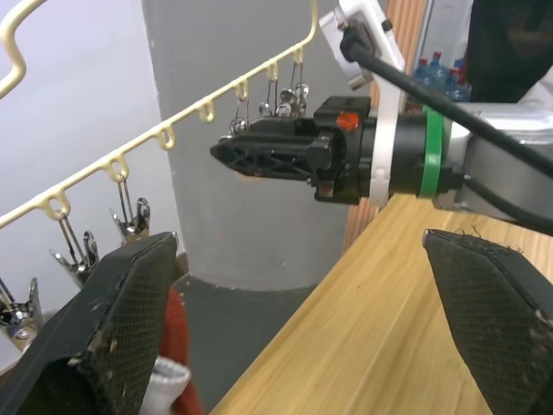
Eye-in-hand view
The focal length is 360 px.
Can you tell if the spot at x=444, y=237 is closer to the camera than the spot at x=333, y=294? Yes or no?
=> Yes.
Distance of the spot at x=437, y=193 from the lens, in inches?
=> 7.7 in.
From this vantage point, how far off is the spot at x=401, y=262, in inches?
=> 18.5 in.
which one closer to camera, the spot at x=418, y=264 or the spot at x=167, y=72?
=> The spot at x=418, y=264.
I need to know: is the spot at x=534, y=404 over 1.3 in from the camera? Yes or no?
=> Yes.
